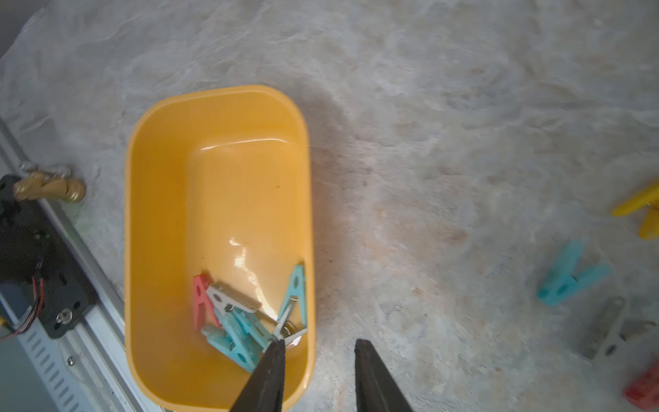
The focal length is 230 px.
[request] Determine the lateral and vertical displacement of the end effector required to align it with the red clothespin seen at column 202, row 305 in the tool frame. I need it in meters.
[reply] left by 0.13 / down by 0.10
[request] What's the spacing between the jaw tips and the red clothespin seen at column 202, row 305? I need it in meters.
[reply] 0.21
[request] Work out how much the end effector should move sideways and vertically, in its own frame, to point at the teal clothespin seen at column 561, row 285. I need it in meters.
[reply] right by 0.21 / down by 0.05
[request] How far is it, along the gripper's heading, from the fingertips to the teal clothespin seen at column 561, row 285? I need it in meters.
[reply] 0.09
